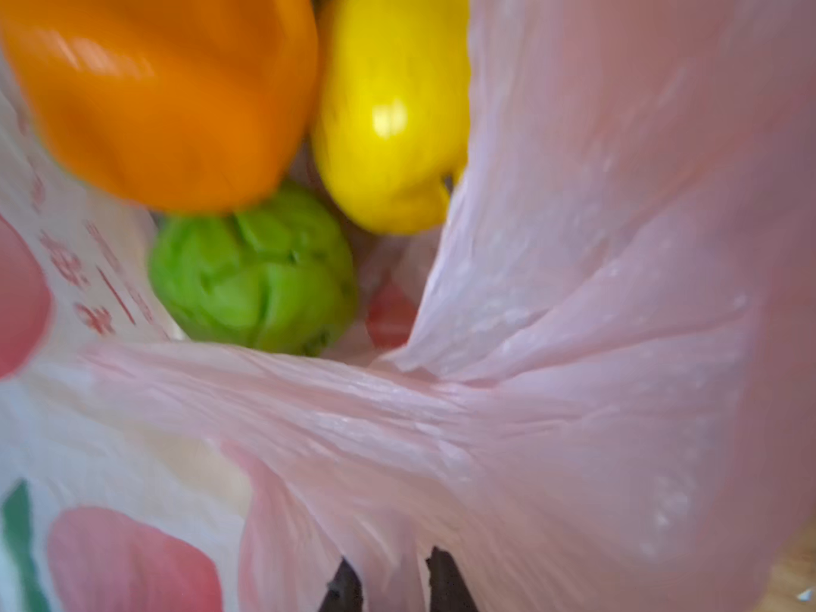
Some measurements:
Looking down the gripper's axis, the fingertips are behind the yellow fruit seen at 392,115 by 50 mm.
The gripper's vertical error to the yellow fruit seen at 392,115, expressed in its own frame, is 91 mm up.
